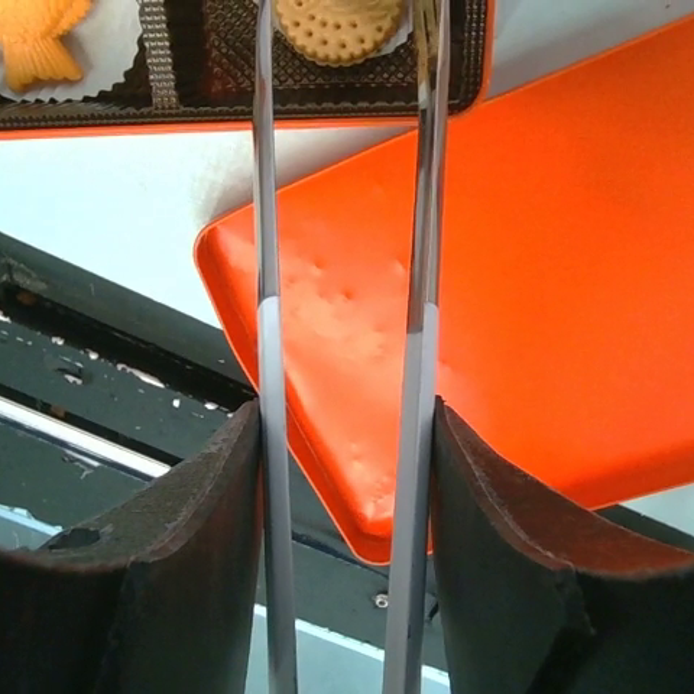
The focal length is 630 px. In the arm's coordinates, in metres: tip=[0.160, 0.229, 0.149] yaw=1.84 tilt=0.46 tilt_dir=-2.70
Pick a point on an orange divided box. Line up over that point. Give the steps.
Orange divided box: pixel (25, 110)
Going straight down, the gripper lands at: (375, 252)
Gap right in the picture ≈ -0.125 m
Gap up in the picture ≈ 0.061 m
Picture right, in the arm's axes = (cos(yaw), sin(yaw)) = (cos(1.84), sin(1.84)) = (-0.266, 0.964)
Picture up, in the arm's axes = (-sin(yaw), cos(yaw)) = (-0.964, -0.266)
Move = gap right × picture right + gap up × picture up = -0.125 × (-0.266, 0.964) + 0.061 × (-0.964, -0.266) = (-0.026, -0.137) m
New position = tip + move = (0.160, 0.229) + (-0.026, -0.137) = (0.134, 0.092) m
Length of the move = √((-0.026)² + (-0.137)²) = 0.139 m
Already lined up (within 0.02 m)? 0.139 ≥ 0.02, so no
